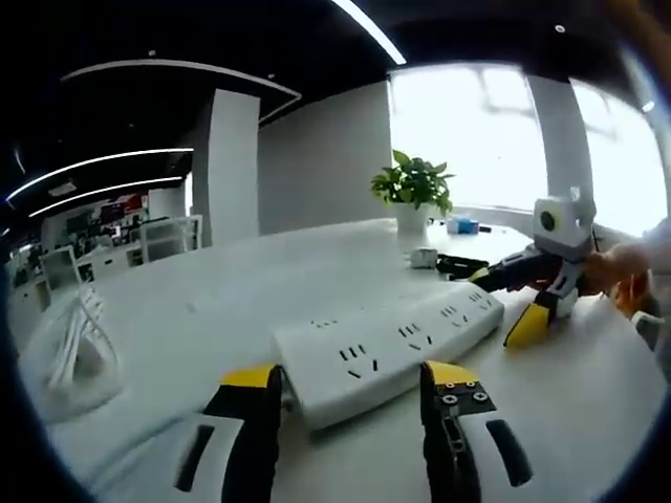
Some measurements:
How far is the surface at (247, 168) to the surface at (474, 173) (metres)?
2.641 metres
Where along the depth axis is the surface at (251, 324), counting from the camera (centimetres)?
20.9 centimetres
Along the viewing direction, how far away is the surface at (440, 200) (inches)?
34.4 inches
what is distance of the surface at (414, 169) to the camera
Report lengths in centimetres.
85.0 centimetres
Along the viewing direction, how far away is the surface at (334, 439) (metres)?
0.091 metres
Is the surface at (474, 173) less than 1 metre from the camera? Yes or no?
No
